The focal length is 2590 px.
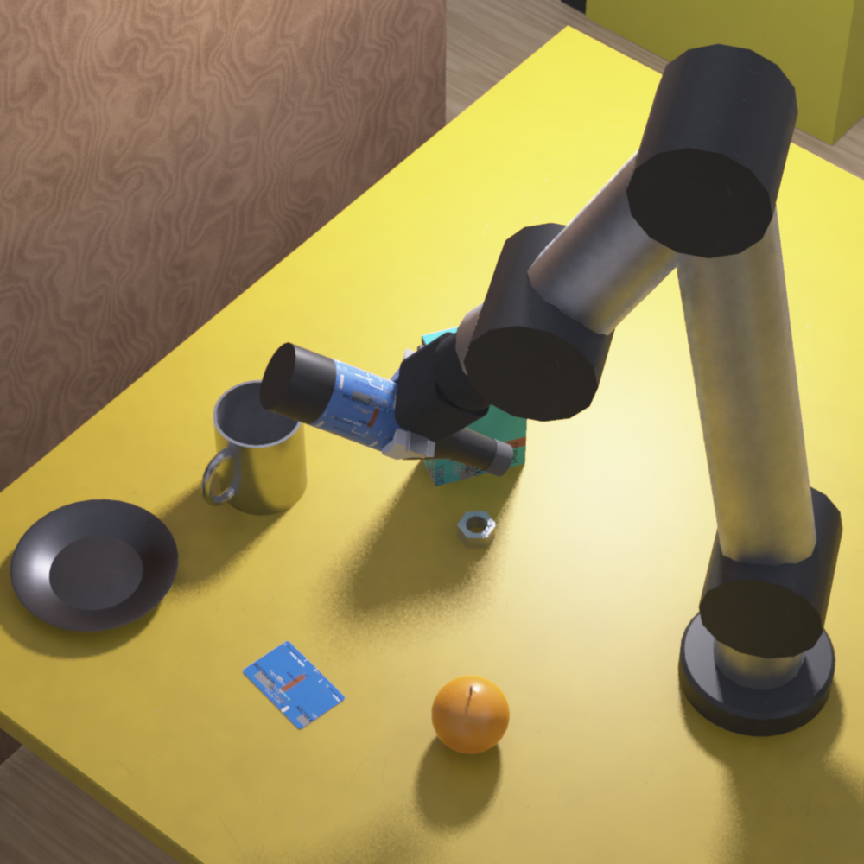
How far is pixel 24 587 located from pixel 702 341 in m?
0.751

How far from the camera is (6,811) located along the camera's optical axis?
3131 millimetres

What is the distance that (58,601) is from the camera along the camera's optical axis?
7.954ft

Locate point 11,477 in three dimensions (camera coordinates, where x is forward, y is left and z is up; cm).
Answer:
(287.7, 46.7, -5.0)

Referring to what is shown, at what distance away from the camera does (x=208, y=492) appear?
244.5 cm

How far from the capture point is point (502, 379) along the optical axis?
6.663 ft

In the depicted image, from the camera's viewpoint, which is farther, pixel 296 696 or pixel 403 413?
pixel 296 696

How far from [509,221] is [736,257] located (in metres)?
0.847

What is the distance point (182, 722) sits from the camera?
7.683 feet

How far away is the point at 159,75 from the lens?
272.1cm

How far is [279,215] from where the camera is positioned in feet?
10.023

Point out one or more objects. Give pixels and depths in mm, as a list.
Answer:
- mug (250, 464): 2443 mm
- bottle (359, 407): 2187 mm

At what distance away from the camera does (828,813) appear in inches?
89.69

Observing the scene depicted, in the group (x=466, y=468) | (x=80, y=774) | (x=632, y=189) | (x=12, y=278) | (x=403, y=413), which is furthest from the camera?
(x=12, y=278)

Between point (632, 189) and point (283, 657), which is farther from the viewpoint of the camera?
point (283, 657)

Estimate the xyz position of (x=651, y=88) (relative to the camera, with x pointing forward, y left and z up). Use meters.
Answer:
(2.905, -0.246, 0.385)

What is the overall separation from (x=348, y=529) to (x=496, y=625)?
181mm

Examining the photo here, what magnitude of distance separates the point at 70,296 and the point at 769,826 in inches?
39.11
